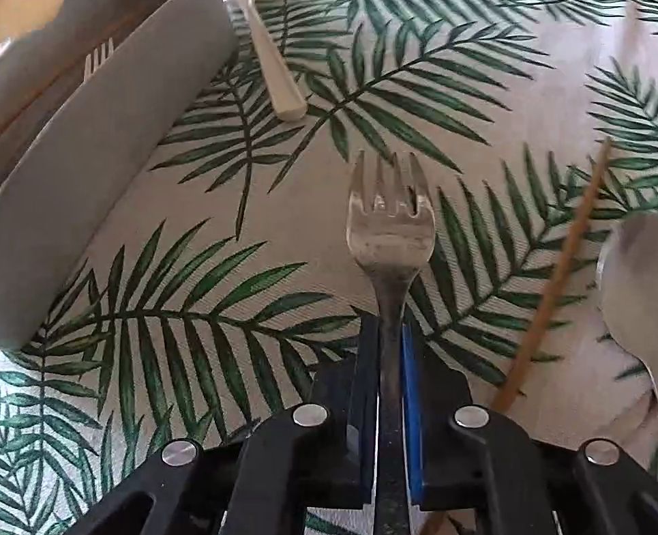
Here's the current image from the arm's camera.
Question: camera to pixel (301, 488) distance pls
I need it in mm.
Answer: 70 mm

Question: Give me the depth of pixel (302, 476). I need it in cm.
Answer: 7.2 cm

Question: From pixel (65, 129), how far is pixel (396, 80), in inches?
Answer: 5.6 in

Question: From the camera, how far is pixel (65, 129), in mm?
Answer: 131 mm

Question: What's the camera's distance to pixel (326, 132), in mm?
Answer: 167 mm

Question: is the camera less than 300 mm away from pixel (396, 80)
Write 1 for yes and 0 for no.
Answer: 1

